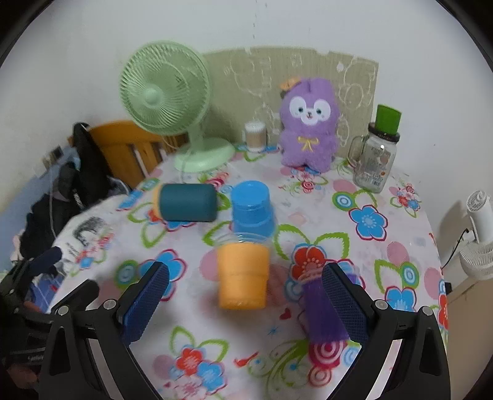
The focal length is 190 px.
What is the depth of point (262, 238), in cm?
28.9
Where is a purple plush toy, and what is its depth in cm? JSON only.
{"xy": [308, 111], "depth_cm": 34.9}
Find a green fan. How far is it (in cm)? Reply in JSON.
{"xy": [165, 79], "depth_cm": 26.2}
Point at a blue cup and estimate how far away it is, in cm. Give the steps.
Pixel: (250, 199)
Edges: (251, 180), (254, 233)
Apparent size = sqrt((254 - 251)^2 + (233 - 180)^2) = 53 px
Real size ≈ 7.5 cm
Distance from the camera = focal length * real size / apparent size = 190 * 7.5 / 53 = 26.9 cm
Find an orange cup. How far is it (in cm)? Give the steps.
Pixel: (243, 258)
Edges: (218, 271), (268, 271)
Apparent size = 268 - 218 = 50 px
Real size ≈ 5.7 cm
Distance from the camera = focal length * real size / apparent size = 190 * 5.7 / 50 = 21.7 cm
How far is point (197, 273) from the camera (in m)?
0.26
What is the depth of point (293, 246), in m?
0.28
